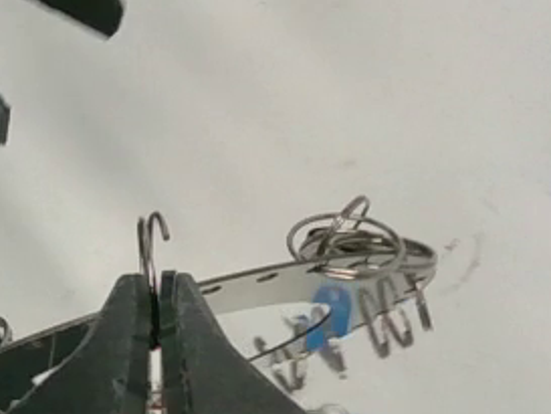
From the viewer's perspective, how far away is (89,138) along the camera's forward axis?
1.833 ft

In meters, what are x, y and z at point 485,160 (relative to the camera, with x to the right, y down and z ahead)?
(0.125, -0.029, 0.549)

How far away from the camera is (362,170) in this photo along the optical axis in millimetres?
547

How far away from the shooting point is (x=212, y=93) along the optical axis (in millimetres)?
572

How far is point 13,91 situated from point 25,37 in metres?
0.05

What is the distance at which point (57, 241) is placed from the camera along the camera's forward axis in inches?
20.82

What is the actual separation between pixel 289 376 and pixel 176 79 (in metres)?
0.21

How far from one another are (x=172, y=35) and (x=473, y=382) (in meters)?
0.29

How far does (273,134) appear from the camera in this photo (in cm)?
55.9

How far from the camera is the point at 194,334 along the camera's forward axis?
110mm

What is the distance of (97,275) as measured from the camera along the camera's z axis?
519 millimetres

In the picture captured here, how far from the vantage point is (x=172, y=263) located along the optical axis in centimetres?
52.2

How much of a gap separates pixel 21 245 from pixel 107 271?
0.06 meters

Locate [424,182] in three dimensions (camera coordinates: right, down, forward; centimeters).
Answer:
(8.8, -1.5, 54.3)

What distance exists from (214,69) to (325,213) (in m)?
0.13

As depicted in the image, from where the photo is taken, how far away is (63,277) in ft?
1.70

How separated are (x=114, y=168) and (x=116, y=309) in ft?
1.45

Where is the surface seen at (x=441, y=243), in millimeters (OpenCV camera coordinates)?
(94, 21, 526)
